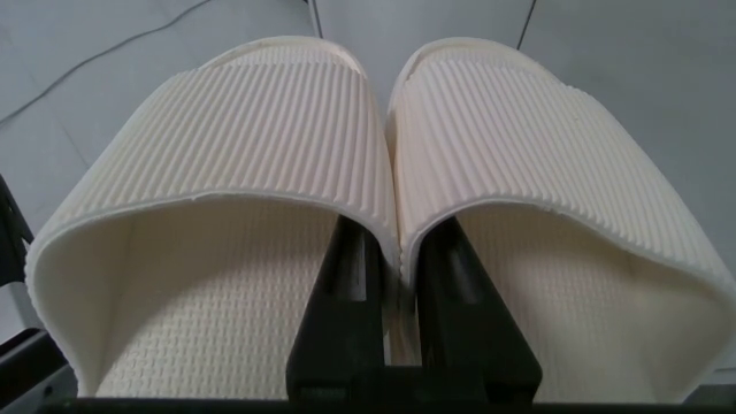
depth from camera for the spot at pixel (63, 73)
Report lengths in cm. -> ~104.5 centimetres.
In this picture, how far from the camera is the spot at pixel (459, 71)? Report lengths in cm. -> ~14.5 centimetres.
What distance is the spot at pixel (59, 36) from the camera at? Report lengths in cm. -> ~111.3 centimetres.
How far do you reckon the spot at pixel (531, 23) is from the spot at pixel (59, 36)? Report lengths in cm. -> ~137.8 centimetres.
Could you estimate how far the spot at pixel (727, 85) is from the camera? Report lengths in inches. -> ~8.0 inches.
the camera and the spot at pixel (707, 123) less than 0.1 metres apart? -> Nope.
